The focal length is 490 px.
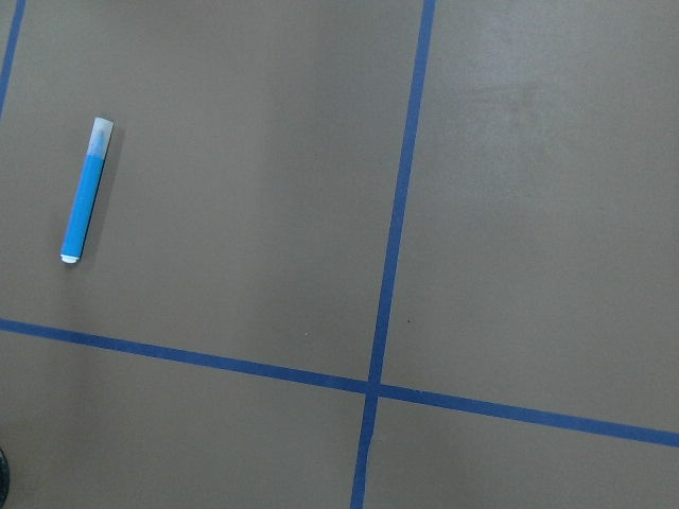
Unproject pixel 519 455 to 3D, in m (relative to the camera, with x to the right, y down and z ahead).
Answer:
(0.136, 0.154, 0.370)

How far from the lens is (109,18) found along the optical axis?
0.468m

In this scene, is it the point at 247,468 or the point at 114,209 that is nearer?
the point at 247,468

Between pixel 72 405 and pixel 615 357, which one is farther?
pixel 72 405

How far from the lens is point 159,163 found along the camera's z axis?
17.45 inches

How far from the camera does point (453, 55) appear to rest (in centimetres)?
41.3

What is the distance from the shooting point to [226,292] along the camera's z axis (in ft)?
1.377

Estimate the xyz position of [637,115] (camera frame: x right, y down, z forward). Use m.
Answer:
(0.234, -0.109, 0.385)

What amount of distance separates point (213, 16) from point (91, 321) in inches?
11.78

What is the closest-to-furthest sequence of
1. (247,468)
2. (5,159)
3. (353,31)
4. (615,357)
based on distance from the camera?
(615,357) < (247,468) < (353,31) < (5,159)

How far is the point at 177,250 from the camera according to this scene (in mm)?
431

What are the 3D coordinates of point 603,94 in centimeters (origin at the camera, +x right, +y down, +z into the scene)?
(21.1, -12.6, 39.1)

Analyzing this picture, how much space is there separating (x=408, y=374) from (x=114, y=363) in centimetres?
25.5

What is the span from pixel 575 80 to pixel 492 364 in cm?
23.8

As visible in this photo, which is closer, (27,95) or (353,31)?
(353,31)

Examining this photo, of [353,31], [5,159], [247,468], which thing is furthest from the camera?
[5,159]

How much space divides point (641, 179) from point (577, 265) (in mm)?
83

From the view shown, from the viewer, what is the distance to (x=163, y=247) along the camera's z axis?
0.433m

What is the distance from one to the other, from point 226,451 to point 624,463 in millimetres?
307

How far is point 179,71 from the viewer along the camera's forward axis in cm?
45.1

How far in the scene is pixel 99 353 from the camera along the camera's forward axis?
431 millimetres

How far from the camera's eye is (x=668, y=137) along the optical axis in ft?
1.245

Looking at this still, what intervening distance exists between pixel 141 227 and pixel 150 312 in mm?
76
